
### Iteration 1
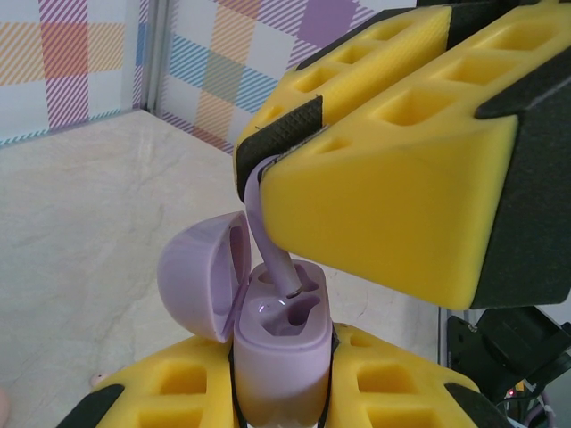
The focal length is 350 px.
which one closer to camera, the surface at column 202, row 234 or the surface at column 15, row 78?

The surface at column 202, row 234


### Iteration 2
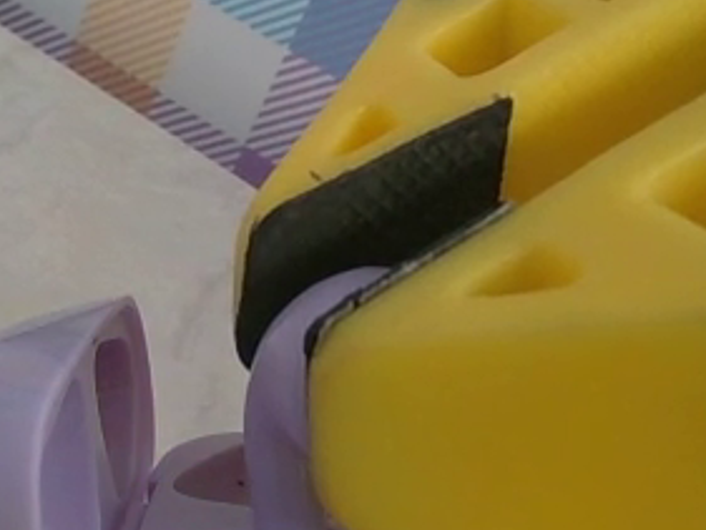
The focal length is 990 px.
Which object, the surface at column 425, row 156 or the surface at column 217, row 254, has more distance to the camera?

The surface at column 217, row 254

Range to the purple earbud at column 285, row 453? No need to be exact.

70 mm

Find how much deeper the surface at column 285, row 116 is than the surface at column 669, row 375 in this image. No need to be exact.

730 mm


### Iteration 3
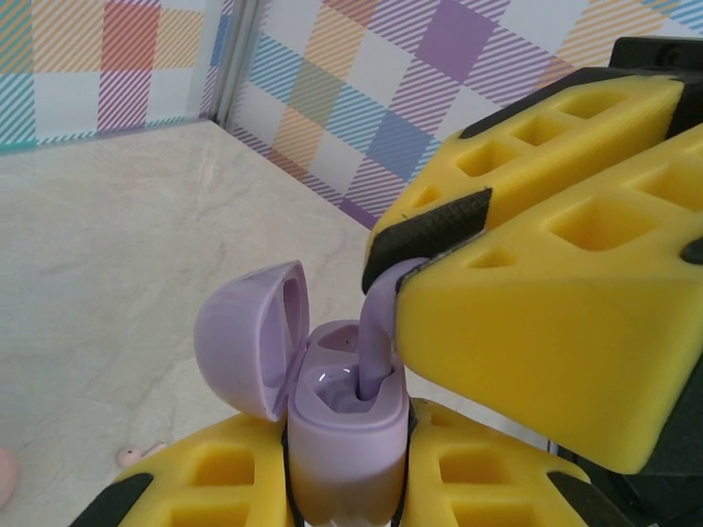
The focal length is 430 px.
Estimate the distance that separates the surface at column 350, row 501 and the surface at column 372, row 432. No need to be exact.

13 mm


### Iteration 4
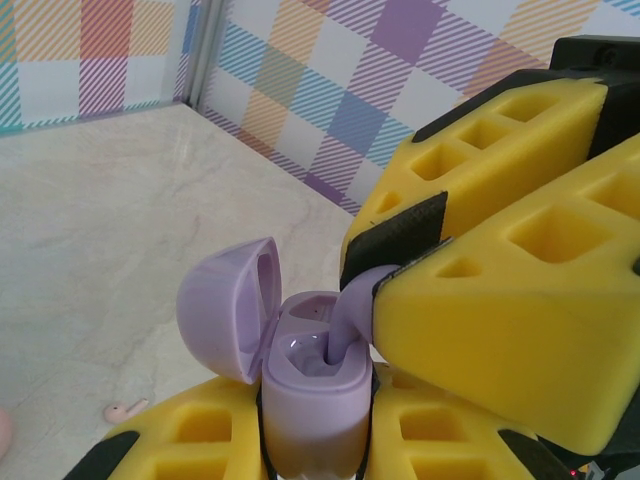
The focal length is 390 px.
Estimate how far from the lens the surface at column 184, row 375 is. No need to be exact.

362 mm

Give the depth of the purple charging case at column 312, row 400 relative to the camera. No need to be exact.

63 mm

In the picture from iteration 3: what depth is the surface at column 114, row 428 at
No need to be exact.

326 mm

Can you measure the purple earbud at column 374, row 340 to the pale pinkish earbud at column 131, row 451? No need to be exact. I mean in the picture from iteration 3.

319 mm

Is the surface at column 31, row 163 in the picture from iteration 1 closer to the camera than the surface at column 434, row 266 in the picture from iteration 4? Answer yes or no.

No

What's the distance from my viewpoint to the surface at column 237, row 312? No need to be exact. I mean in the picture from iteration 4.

69 mm

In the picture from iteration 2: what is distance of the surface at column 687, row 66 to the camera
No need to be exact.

81 mm

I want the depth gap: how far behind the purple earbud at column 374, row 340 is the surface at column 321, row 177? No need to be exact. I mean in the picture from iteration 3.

734 mm

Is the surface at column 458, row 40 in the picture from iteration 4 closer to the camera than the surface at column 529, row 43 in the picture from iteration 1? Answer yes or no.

No

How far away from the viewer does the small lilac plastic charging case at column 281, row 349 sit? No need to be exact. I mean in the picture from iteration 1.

62 mm

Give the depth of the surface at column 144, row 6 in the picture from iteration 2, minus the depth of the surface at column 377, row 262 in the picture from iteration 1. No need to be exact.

732 mm

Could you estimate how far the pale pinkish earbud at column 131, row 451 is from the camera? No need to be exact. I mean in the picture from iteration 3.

317 mm

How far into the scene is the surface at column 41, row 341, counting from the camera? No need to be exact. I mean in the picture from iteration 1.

332 mm

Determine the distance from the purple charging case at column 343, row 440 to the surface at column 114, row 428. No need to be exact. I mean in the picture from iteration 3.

330 mm

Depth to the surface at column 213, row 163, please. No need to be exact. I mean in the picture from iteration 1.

695 mm

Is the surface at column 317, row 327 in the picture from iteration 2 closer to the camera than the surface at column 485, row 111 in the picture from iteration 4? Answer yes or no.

Yes

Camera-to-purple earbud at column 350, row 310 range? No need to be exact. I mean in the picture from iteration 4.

71 mm

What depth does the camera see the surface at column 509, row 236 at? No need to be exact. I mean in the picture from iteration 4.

62 mm

